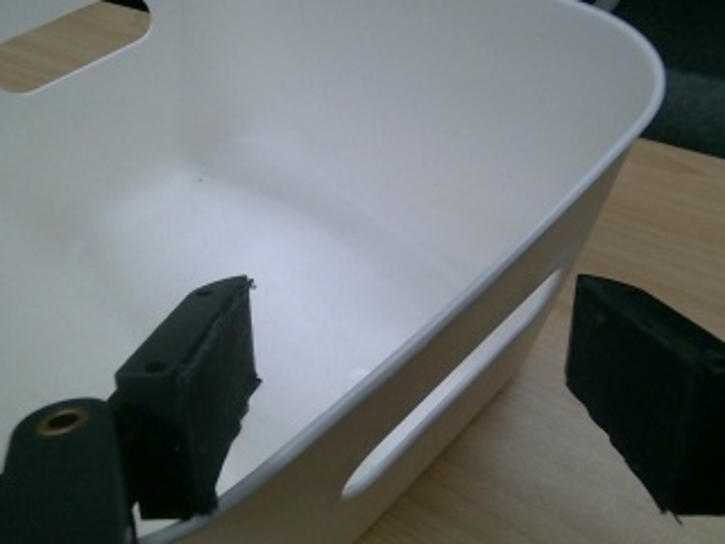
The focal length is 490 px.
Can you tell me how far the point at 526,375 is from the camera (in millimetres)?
232

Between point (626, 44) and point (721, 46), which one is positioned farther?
point (721, 46)

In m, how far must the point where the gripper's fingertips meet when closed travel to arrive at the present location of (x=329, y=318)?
0.145

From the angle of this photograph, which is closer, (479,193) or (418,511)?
(418,511)

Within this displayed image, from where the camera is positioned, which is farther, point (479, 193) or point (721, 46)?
point (721, 46)

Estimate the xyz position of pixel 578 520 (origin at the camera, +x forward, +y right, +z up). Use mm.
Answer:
(196, 87, -100)

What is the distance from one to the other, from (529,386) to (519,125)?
0.387 ft

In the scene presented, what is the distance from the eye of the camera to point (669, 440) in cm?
7.1

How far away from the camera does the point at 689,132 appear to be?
1275 millimetres

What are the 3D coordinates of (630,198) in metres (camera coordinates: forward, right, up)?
(0.289, 0.160, 0.044)

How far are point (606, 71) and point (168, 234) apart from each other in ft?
0.782

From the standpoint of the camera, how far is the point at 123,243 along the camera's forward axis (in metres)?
0.289

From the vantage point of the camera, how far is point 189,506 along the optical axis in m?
0.067

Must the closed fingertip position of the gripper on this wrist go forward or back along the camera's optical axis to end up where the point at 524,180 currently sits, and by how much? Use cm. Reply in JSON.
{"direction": "forward", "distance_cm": 10.3}

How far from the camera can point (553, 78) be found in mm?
186

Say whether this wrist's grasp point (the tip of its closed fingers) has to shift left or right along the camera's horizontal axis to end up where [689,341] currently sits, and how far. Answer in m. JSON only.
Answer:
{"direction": "right", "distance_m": 0.038}

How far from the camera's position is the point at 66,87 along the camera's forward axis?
0.264m

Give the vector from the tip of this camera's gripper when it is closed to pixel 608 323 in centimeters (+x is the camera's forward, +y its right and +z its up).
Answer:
(-2.8, 3.2, -0.2)

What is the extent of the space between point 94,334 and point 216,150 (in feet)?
0.446

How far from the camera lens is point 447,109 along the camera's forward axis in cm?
22.9

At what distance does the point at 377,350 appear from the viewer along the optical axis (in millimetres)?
242

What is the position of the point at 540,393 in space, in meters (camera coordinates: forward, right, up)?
(0.227, 0.082, -0.056)

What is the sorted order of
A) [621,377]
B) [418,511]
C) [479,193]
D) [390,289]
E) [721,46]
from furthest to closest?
[721,46] → [390,289] → [479,193] → [418,511] → [621,377]

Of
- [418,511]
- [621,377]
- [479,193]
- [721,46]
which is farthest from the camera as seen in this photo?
[721,46]

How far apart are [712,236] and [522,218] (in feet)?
0.427

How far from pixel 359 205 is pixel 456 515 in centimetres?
17.1
